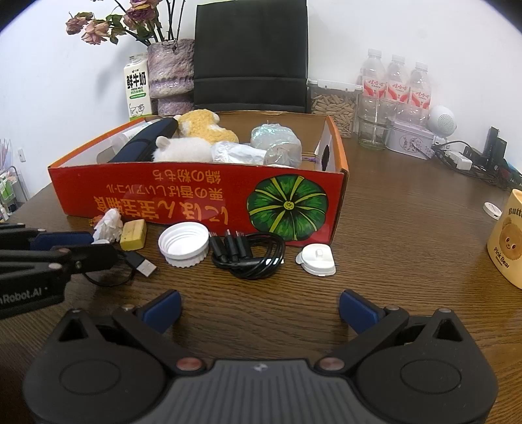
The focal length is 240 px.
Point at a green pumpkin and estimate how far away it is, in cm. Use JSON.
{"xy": [287, 205], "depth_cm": 17.4}
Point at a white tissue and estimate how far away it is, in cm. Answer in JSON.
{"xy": [225, 152], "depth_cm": 23.6}
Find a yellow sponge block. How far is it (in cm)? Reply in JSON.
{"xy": [134, 230], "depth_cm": 19.8}
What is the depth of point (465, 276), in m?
0.17
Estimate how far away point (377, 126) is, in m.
0.42
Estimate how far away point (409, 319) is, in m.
0.08
